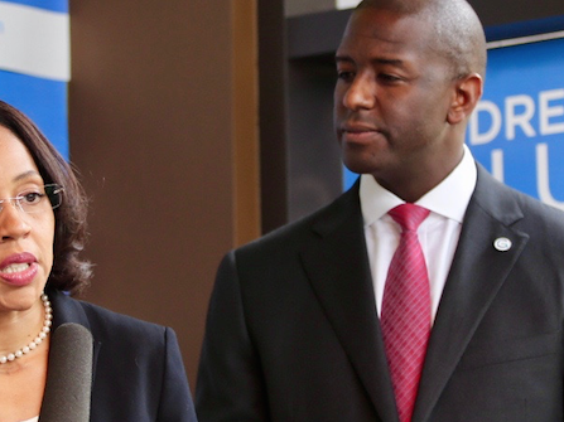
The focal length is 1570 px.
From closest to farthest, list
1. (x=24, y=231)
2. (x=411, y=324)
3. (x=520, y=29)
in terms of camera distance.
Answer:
(x=24, y=231) → (x=411, y=324) → (x=520, y=29)

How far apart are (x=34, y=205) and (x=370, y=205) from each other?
92cm

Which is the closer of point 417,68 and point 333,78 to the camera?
point 417,68

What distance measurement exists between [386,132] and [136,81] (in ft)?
6.43

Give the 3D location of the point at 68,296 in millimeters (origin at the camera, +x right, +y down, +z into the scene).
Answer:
(-378, 152, 2774)

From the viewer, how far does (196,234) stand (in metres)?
4.87

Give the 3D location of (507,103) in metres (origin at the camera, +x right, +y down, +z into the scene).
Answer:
(0.67, -0.32, 4.69)

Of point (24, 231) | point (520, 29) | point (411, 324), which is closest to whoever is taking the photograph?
point (24, 231)

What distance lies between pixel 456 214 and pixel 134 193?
1.93m

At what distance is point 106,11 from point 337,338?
2.20 metres

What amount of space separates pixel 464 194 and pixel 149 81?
1913 mm

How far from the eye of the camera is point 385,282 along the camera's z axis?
323cm

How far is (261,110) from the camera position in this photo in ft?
16.0

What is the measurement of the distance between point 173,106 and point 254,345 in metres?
1.78

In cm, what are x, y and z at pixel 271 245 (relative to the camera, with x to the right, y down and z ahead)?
(-2, 7, 340)

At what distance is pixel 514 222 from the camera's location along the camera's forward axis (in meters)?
3.23

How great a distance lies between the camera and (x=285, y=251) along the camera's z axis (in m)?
3.38

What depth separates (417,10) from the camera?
3.28 m

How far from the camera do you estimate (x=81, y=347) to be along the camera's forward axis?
7.35 feet

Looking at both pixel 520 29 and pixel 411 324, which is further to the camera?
pixel 520 29

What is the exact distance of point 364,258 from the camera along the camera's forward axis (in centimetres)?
324

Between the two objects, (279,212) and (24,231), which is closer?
(24,231)

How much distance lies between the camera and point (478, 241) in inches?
126
